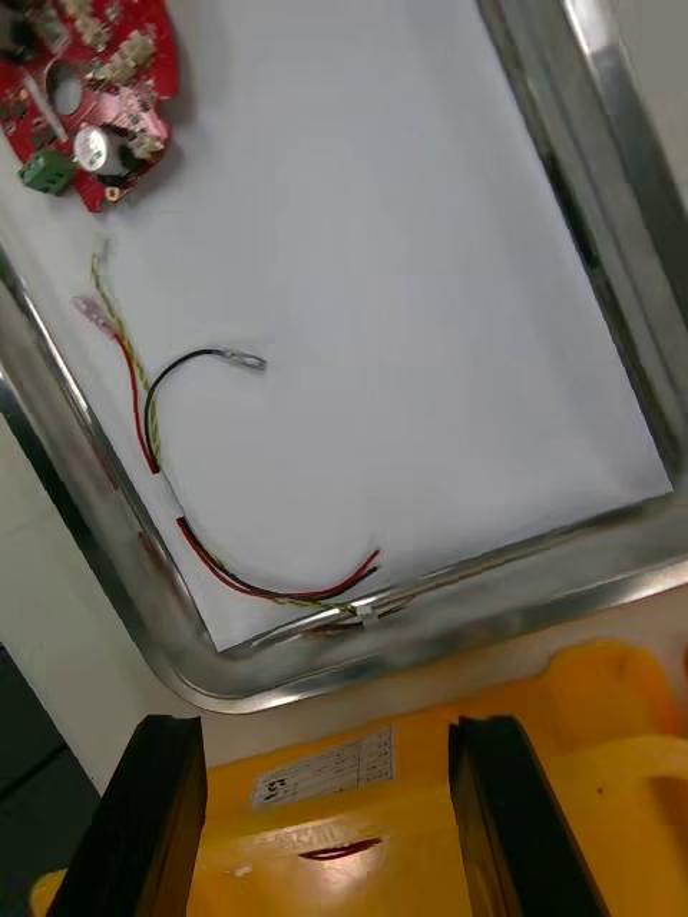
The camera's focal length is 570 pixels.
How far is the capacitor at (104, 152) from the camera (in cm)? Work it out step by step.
Physical size ≈ 1.8 cm
Opposite edges: (93, 174), (116, 132)
Size in pixels = √((116 - 93)² + (174 - 132)²) = 48 px
Distance from the camera = focal length · physical size / size in pixels = 570 · 1.8 / 48 = 21.4 cm
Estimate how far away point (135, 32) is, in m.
0.200
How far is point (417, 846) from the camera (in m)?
0.287
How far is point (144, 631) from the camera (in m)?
0.252
